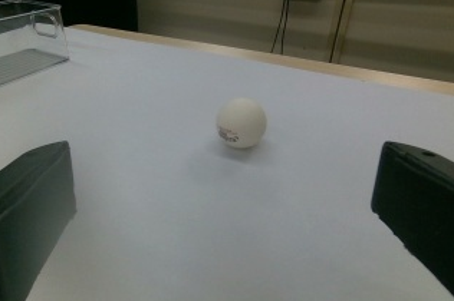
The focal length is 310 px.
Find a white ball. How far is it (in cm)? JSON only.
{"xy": [242, 115], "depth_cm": 23.7}
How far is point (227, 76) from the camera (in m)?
0.383
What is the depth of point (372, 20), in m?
1.308
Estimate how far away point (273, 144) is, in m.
0.262
